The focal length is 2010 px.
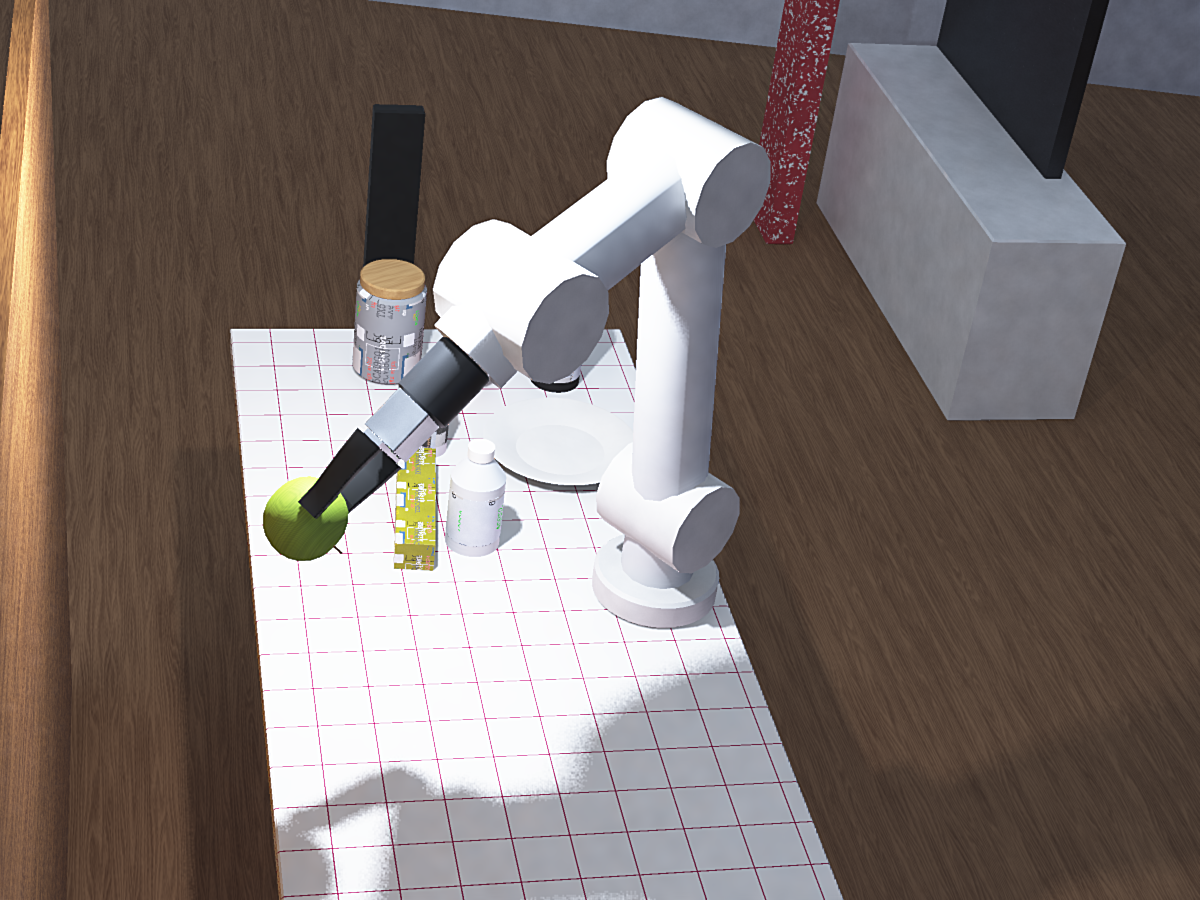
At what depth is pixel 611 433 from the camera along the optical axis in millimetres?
2531

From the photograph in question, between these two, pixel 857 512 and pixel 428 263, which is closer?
pixel 857 512

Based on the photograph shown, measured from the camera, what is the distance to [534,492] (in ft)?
7.952

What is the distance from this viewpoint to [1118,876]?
288.2 centimetres

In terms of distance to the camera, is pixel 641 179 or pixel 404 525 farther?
pixel 404 525

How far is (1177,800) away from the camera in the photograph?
3033mm

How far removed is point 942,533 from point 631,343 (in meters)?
0.772

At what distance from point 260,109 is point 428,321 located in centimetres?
99.2

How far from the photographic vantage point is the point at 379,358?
2555mm

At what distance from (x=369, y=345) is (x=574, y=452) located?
0.977 ft

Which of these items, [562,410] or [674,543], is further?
[562,410]

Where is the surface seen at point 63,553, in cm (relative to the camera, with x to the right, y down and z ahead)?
(-70.7, 13.6, 265.6)

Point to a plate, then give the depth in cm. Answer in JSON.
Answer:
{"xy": [557, 439], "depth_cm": 251.8}

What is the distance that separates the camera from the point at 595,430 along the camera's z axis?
8.333 ft

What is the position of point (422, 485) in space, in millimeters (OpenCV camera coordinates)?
(-206, 41, 2343)

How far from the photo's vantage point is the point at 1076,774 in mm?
3055

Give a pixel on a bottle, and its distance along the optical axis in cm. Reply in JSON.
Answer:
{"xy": [475, 502], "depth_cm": 226.0}

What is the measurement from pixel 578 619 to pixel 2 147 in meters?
0.823

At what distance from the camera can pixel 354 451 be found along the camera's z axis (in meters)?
1.739
